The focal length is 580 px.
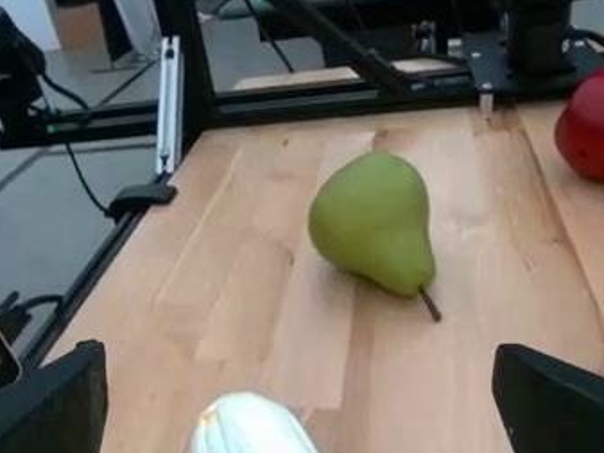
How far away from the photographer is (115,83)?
3.586 metres

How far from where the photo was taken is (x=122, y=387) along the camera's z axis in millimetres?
328

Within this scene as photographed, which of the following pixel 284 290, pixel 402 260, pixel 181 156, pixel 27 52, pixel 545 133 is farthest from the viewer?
pixel 27 52

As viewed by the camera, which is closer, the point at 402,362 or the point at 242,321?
the point at 402,362

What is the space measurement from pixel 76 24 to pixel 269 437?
4.934 m

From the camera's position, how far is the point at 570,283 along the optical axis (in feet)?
1.179

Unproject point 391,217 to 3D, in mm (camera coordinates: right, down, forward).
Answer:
(52, -5, 355)

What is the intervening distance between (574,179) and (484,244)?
114mm

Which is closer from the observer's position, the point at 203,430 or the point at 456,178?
the point at 203,430

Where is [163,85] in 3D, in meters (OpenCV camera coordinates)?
(-0.146, -0.148, 0.614)

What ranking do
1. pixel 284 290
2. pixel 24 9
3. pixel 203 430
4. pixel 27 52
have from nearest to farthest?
1. pixel 203 430
2. pixel 284 290
3. pixel 27 52
4. pixel 24 9

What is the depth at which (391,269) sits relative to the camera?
0.353 meters

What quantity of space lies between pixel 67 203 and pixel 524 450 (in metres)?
2.488

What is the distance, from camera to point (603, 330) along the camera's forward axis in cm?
32.3

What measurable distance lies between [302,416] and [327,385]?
24 mm

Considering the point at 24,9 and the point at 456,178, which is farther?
the point at 24,9

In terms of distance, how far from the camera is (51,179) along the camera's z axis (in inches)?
102.34

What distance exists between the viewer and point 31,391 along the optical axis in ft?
0.258

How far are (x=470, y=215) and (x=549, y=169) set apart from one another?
94 millimetres

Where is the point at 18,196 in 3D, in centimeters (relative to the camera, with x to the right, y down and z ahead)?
(-125.7, -13.6, 250.9)

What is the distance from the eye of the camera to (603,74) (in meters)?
0.434

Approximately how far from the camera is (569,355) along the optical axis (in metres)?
0.311

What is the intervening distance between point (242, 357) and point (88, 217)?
80.72 inches
